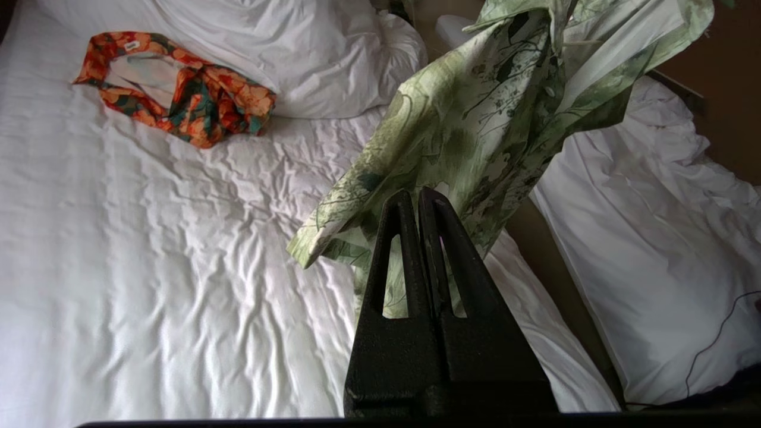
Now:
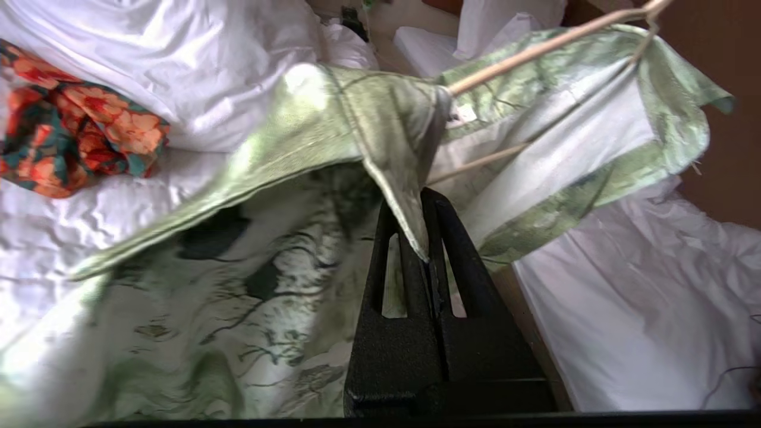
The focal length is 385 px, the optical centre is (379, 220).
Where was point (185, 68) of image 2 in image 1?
[286, 51]
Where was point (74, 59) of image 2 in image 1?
[208, 48]
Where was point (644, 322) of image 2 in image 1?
[668, 263]
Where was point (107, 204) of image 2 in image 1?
[235, 153]
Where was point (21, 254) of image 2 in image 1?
[190, 183]
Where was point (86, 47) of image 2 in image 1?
[217, 38]
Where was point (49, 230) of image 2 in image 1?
[202, 169]
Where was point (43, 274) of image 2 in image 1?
[205, 196]
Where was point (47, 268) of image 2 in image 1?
[206, 192]
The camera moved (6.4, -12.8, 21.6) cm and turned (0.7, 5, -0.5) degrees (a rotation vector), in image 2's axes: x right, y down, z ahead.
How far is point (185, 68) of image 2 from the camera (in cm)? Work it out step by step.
In image 1: (286, 51)
Lens distortion: small
Corrected for the turn = (286, 51) rotated by (-0.7, -5, 0.5) degrees = (252, 51)
Shift in x = 252 − 185 = 67 px
Pixels from centre = 252 − 379 = -127 px
Depth = (focal length × move right − pixels from centre × move ahead) / shift = (385 × 6.4 − (-127) × 21.6) / 67 = (2464 − (-2743.2)) / 67 = 5207.2 / 67 = 77.7 cm
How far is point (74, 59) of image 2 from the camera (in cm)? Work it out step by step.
In image 1: (208, 48)
Lens distortion: small
Corrected for the turn = (208, 48) rotated by (-0.7, -5, 0.5) degrees = (169, 45)
Shift in x = 169 − 74 = 95 px
Pixels from centre = 169 − 379 = -210 px
Depth = (focal length × move right − pixels from centre × move ahead) / shift = (385 × 6.4 − (-210) × 21.6) / 95 = (2464 − (-4536)) / 95 = 7000 / 95 = 73.7 cm
